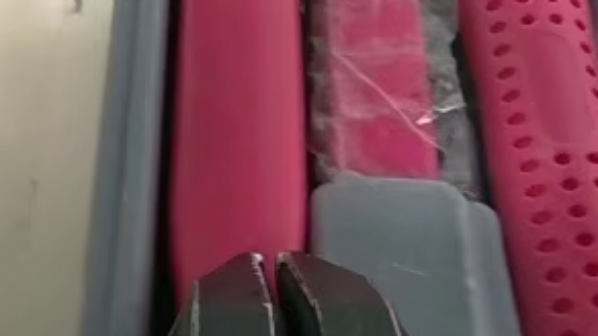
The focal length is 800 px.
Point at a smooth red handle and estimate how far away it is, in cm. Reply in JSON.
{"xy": [234, 91], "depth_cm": 12.1}
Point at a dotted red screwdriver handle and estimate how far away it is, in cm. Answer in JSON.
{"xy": [574, 234], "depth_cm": 10.8}
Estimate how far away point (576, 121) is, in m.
0.12
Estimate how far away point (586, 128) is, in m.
0.12
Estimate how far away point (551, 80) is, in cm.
11.9
